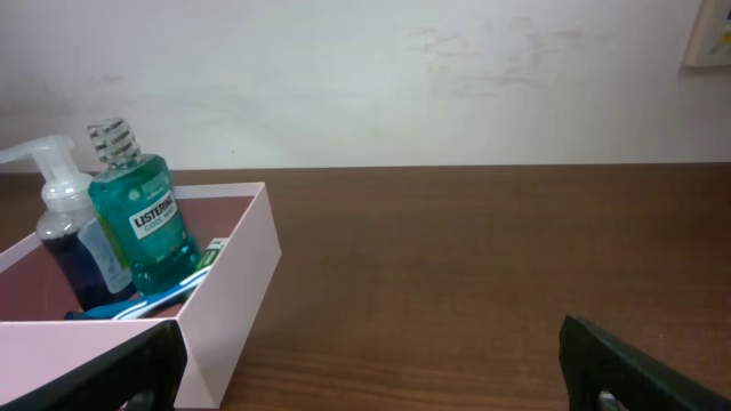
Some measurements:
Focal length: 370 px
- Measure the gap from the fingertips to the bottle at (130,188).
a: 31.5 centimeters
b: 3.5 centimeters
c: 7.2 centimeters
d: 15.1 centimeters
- a
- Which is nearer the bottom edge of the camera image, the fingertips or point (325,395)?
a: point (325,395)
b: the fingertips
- a
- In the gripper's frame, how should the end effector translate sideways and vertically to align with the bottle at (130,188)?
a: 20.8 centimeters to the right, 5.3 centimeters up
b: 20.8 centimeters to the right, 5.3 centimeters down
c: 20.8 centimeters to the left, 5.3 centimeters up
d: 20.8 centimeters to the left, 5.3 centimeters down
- d
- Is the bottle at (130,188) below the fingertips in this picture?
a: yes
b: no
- b
